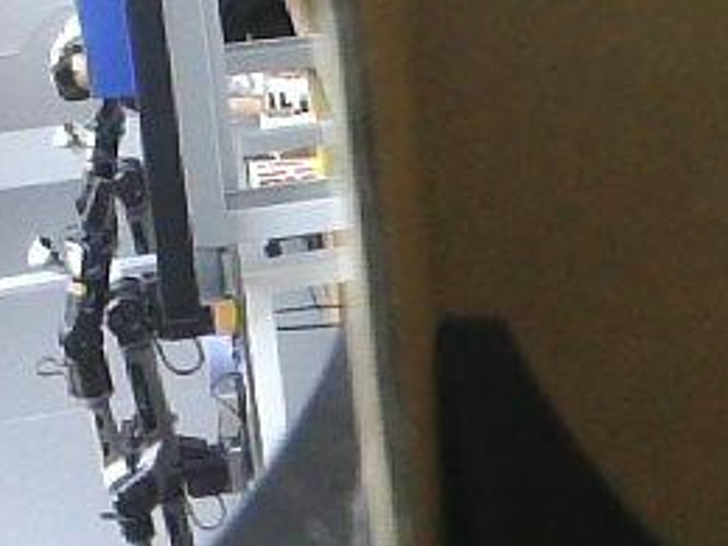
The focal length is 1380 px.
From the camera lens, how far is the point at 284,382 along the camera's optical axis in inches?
99.64

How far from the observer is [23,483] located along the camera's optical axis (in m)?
4.624

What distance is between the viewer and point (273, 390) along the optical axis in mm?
2432

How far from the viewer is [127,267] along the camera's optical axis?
8.285ft

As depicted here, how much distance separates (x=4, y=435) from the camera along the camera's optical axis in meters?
4.834

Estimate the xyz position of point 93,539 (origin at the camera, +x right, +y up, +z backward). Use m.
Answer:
(-0.807, -0.783, -4.383)

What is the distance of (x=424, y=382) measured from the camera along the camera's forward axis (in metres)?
0.105

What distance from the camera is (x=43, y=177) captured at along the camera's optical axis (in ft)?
20.740

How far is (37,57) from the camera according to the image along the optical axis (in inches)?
243.75

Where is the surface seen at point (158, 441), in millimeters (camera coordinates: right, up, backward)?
(-365, -293, -2567)

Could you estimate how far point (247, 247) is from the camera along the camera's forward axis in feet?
7.392

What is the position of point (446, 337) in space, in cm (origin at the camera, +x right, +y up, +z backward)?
(0.7, -0.5, -11.4)
